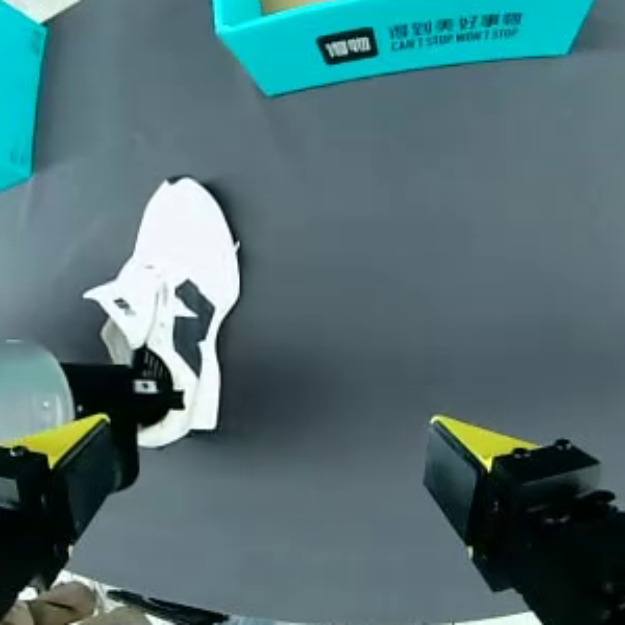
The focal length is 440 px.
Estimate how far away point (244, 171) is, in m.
0.49
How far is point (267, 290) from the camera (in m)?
0.47
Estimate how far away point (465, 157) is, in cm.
41.5
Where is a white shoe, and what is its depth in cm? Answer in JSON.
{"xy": [171, 294], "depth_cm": 43.4}
